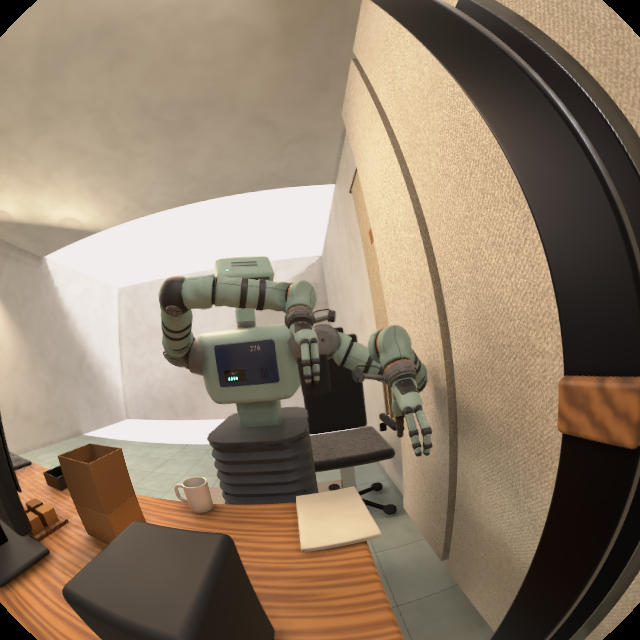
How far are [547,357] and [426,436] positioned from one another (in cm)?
24.7

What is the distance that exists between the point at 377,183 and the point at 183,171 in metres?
2.016

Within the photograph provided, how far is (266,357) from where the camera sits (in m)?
0.740

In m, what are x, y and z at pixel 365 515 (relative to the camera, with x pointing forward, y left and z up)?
(0.441, -0.099, -0.425)

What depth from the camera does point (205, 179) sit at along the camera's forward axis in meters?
2.163

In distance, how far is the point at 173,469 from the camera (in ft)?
6.914

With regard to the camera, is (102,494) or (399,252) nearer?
(102,494)

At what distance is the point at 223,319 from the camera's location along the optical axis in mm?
4676

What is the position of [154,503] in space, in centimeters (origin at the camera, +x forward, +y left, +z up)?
(48.5, 46.4, -51.5)

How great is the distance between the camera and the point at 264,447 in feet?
2.083

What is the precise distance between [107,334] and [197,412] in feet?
8.358

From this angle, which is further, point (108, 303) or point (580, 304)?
point (108, 303)

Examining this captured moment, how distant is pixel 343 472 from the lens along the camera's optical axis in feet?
4.661

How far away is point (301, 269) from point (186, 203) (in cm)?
270.6

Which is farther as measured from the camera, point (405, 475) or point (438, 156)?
point (405, 475)

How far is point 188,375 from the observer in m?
4.497

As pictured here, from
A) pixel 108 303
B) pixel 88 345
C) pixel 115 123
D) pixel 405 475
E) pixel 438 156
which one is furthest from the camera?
pixel 108 303

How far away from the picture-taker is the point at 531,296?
336 mm

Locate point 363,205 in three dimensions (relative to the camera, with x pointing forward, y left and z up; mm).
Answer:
(1347, -247, 649)

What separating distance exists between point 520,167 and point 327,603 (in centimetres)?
55.9

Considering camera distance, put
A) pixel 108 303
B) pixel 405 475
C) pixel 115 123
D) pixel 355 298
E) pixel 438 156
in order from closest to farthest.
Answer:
1. pixel 438 156
2. pixel 405 475
3. pixel 115 123
4. pixel 355 298
5. pixel 108 303

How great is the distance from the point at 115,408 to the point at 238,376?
211.24 inches

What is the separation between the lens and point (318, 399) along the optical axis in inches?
69.22
